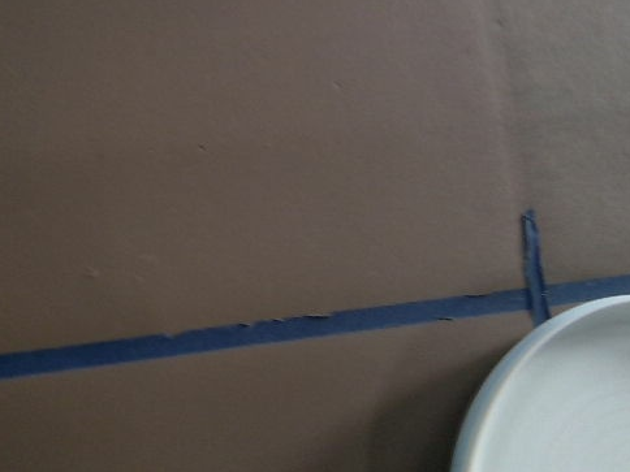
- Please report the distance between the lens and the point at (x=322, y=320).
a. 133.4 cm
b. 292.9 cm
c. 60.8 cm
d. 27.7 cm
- d
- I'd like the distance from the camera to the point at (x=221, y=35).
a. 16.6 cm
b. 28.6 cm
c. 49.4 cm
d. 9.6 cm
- b
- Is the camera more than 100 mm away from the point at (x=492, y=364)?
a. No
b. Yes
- b
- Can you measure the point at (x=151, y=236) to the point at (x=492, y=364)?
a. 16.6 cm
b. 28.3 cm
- a
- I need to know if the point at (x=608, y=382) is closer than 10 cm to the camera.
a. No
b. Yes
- a
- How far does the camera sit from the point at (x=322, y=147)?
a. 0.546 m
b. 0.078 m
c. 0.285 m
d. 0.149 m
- c
